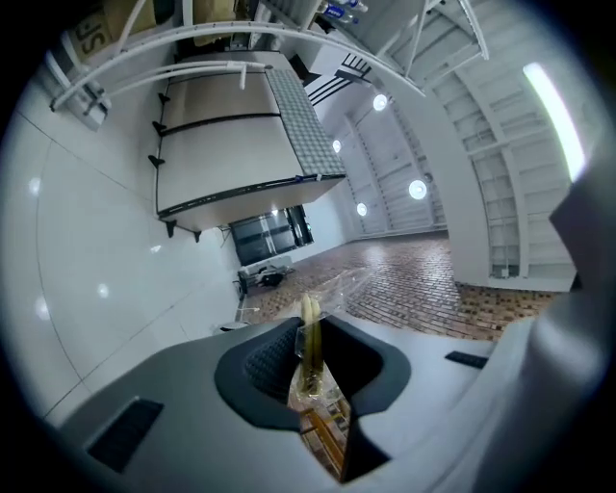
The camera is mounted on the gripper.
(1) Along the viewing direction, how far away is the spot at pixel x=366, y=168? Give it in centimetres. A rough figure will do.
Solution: 541
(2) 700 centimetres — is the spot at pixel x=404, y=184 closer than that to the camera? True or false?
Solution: True
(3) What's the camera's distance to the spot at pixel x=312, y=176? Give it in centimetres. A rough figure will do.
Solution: 128
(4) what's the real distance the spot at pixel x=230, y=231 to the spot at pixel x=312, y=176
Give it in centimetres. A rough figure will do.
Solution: 499
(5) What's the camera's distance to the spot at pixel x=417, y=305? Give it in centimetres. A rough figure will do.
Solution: 118
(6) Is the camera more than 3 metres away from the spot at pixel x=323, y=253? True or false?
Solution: True
